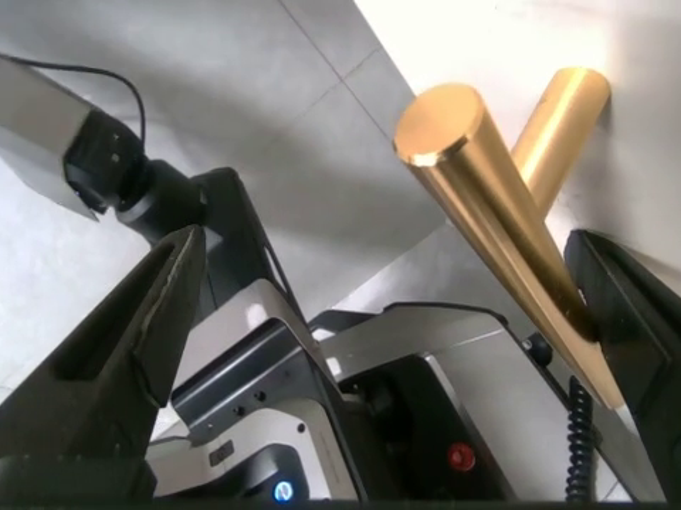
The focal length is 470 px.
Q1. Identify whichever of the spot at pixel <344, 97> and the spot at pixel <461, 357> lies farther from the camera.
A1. The spot at pixel <344, 97>

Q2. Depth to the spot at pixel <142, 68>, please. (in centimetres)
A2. 56.4 cm

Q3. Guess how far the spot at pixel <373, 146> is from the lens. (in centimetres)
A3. 72.1 cm

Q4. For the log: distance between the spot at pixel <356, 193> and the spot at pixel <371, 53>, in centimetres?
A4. 23.4 cm

